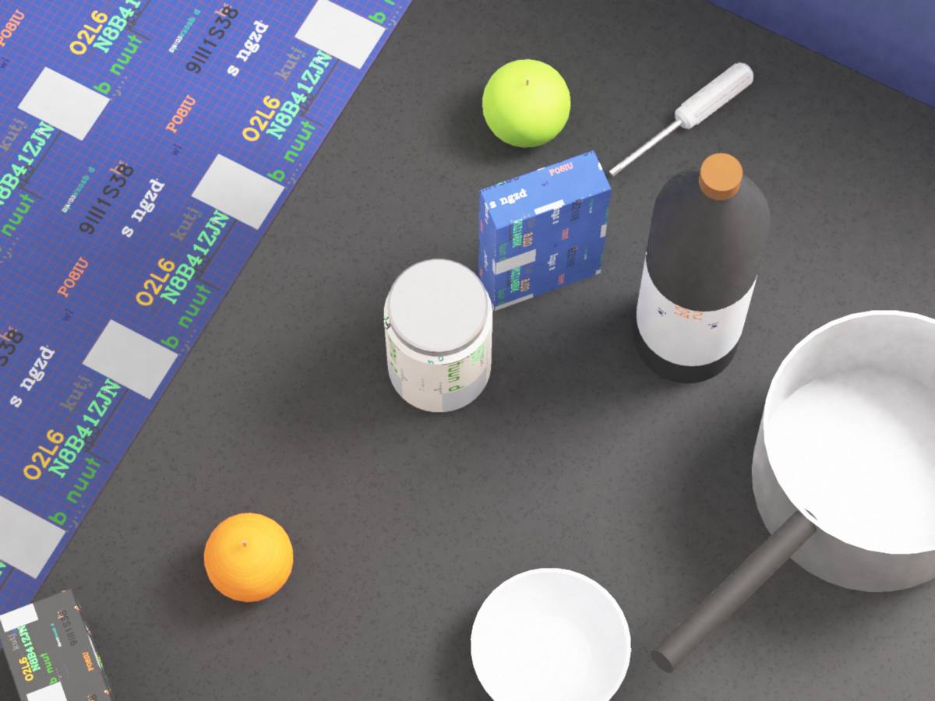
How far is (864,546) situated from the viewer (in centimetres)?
188.9

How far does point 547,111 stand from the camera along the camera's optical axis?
2088mm

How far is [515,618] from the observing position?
197.8 centimetres

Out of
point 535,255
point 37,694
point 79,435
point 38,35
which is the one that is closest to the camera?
point 37,694

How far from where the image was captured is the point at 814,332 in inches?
76.93

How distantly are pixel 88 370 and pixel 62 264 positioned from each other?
138 mm

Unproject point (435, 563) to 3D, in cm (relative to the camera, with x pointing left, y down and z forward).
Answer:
(2.6, 17.2, 200.4)

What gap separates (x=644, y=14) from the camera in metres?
2.19

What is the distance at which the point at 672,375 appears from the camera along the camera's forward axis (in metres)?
2.05

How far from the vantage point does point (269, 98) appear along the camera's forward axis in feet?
9.80

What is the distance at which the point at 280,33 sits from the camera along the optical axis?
3.02m

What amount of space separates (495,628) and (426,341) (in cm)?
23.6

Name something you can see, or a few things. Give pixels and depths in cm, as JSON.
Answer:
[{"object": "box", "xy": [542, 230], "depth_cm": 196.7}, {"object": "jar", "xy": [439, 335], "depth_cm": 193.2}]

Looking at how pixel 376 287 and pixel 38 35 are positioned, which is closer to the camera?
pixel 376 287

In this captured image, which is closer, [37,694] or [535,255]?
[37,694]

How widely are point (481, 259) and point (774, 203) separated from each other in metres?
0.26

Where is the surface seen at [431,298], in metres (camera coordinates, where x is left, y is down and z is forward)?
(0.028, -0.040, 1.943)

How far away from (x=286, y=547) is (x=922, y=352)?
53.5 centimetres
